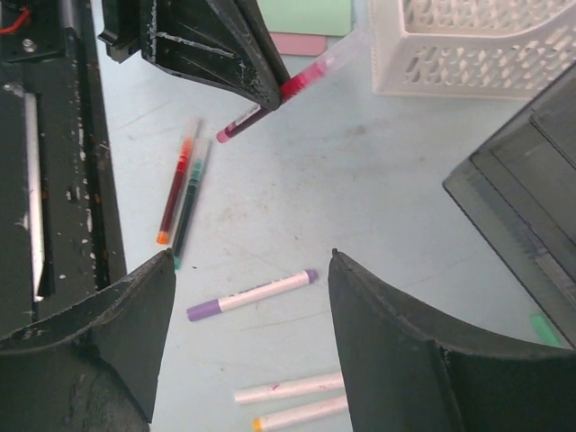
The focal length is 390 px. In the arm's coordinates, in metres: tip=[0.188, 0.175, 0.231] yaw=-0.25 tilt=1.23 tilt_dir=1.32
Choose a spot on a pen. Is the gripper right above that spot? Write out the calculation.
Pen: pixel (163, 238)
Going straight down, the gripper lands at: (251, 315)
Offset right in the picture ≈ -0.085 m
Offset up in the picture ≈ 0.072 m
Picture right, in the arm's axes = (cos(yaw), sin(yaw)) = (cos(-0.25), sin(-0.25)) = (0.969, -0.247)
Picture up, in the arm's axes = (-sin(yaw), cos(yaw)) = (0.247, 0.969)
Move = offset right × picture right + offset up × picture up = -0.085 × (0.969, -0.247) + 0.072 × (0.247, 0.969) = (-0.065, 0.091) m
Goal = tip + move = (0.188, 0.175) + (-0.065, 0.091) = (0.123, 0.266) m
Length of the move = √((-0.065)² + 0.091²) = 0.112 m
Lined up (within 0.02 m)? 0.112 ≥ 0.02, so no
